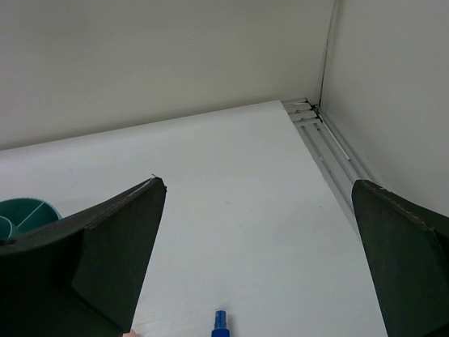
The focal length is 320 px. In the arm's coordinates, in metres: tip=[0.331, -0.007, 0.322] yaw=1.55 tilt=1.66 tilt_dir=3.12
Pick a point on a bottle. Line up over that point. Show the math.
Bottle: pixel (220, 323)
Spot straight below the gripper: below the picture
Gap right in the picture ≈ -0.044 m
Gap up in the picture ≈ 0.028 m
Picture right, in the arm's axes = (cos(yaw), sin(yaw)) = (cos(1.55), sin(1.55)) = (0.021, 1.000)
Picture up, in the arm's axes = (-sin(yaw), cos(yaw)) = (-1.000, 0.021)
Move = gap right · picture right + gap up · picture up = -0.044 · (0.021, 1.000) + 0.028 · (-1.000, 0.021) = (-0.029, -0.043) m
New position = tip + move = (0.331, -0.007) + (-0.029, -0.043) = (0.302, -0.050) m
Distance to move = √((-0.029)² + (-0.043)²) = 0.052 m
Lined up before moving (within 0.02 m)? 0.052 ≥ 0.02, so no
